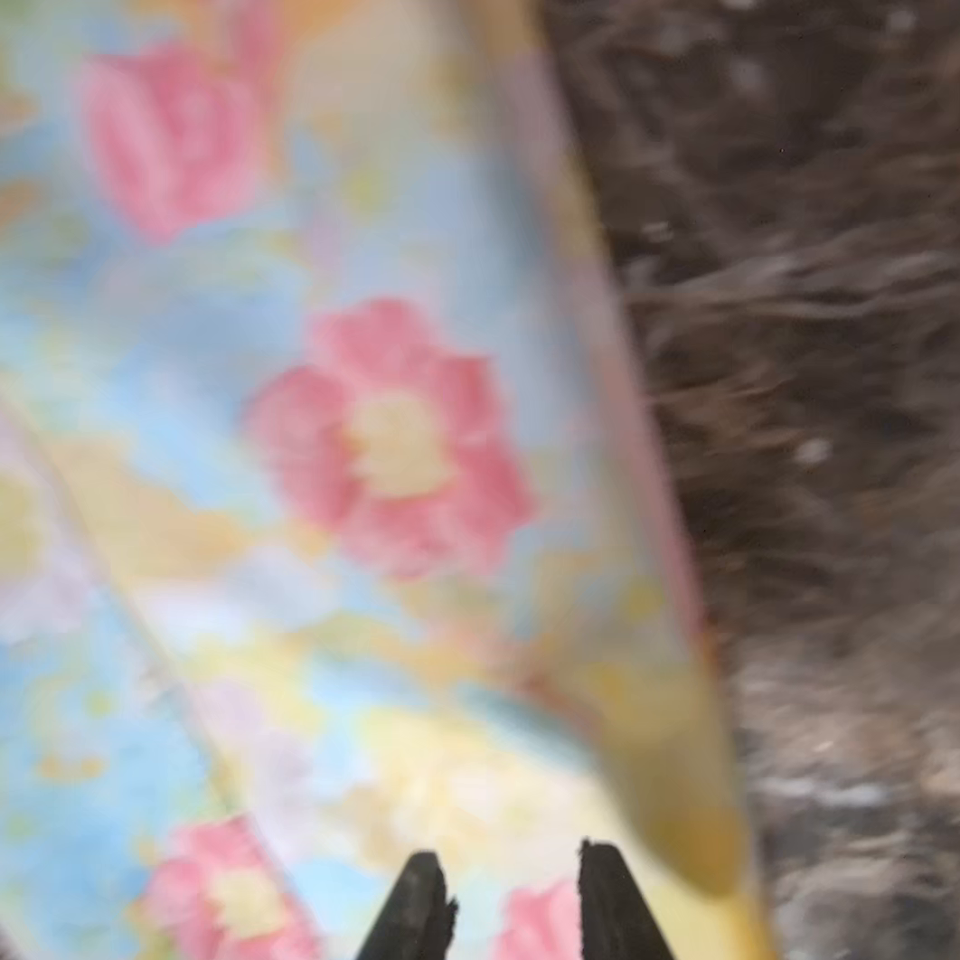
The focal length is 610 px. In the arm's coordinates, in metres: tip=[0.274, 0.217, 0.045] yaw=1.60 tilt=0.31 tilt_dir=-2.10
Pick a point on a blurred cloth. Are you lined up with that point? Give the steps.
Blurred cloth: at (211, 467)
Going straight down, the gripper lands at: (548, 772)
Gap right in the picture ≈ -0.063 m
Gap up in the picture ≈ 0.054 m
Picture right, in the arm's axes = (cos(yaw), sin(yaw)) = (cos(1.60), sin(1.60)) = (-0.029, 1.000)
Picture up, in the arm's axes = (-sin(yaw), cos(yaw)) = (-1.000, -0.029)
Move = gap right × picture right + gap up × picture up = -0.063 × (-0.029, 1.000) + 0.054 × (-1.000, -0.029) = (-0.052, -0.065) m
Goal = tip + move = (0.274, 0.217) + (-0.052, -0.065) = (0.222, 0.152) m
Length of the move = √((-0.052)² + (-0.065)²) = 0.083 m
Lined up (within 0.02 m)? 0.083 ≥ 0.02, so no
